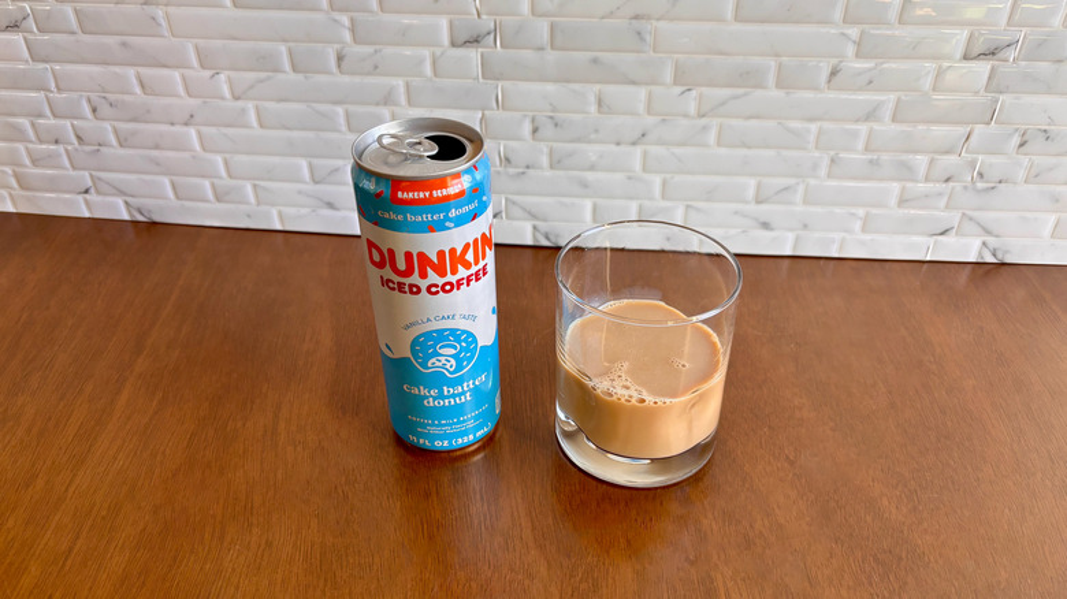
Estimate the actual length of the glass rim. Tell me briefly. Around 8.5 centimeters long.
I'm curious how wide the clear glass tumbler is. Tell me briefly. 8.2 centimeters
real length of the can of iced coffee at (431, 276)? Answer in a sentence. I make the can of iced coffee at (431, 276) about 14.7 centimeters.
What is the length of the silver can lid at its widest or tallest, whichever is longer? Answer in a sentence. I make the silver can lid about 5.8 centimeters.
Does a 20 centimeters opening suffice to grasp the light brown coffee at (642, 380) across its width? True or false? True.
